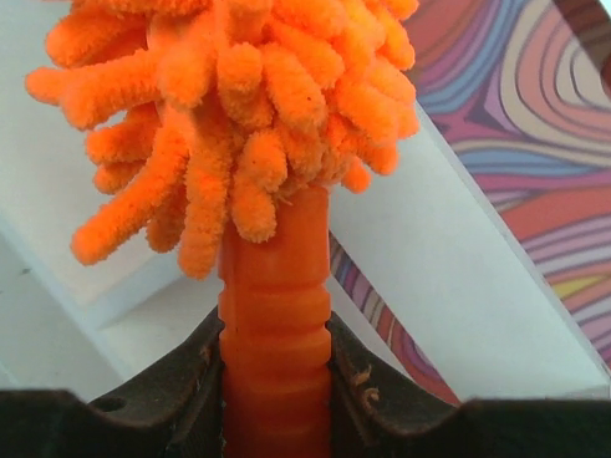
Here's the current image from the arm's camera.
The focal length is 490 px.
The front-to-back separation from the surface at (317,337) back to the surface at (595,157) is 37.3 centimetres.
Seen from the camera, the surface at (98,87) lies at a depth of 8.3 centimetres.
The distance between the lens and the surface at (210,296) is 25.1 centimetres.
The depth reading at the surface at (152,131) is 9.6 centimetres.
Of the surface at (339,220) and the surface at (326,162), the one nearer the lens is the surface at (326,162).
